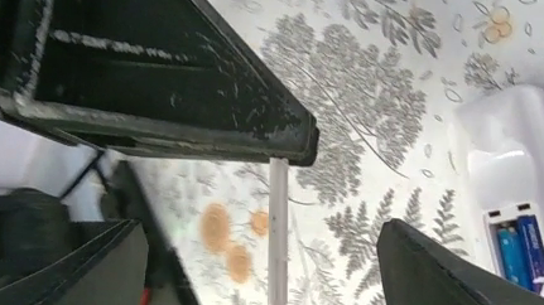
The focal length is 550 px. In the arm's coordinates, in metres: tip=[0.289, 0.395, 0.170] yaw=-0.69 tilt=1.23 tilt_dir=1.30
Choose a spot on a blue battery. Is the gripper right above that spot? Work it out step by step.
Blue battery: pixel (528, 228)
Spot straight below the gripper: (507, 238)
Error right in the picture ≈ 0.010 m
Error up in the picture ≈ 0.004 m
Picture right, in the arm's axes = (cos(yaw), sin(yaw)) = (cos(-0.69), sin(-0.69)) = (0.771, -0.637)
Picture up, in the arm's axes = (-sin(yaw), cos(yaw)) = (0.637, 0.771)
Move = error right * picture right + error up * picture up = 0.010 * (0.771, -0.637) + 0.004 * (0.637, 0.771) = (0.010, -0.003) m
New position = tip + move = (0.289, 0.395) + (0.010, -0.003) = (0.299, 0.392) m
Length of the move = sqrt(0.010^2 + (-0.003)^2) = 0.010 m
Lined up (within 0.02 m)? 0.010 < 0.02, so yes
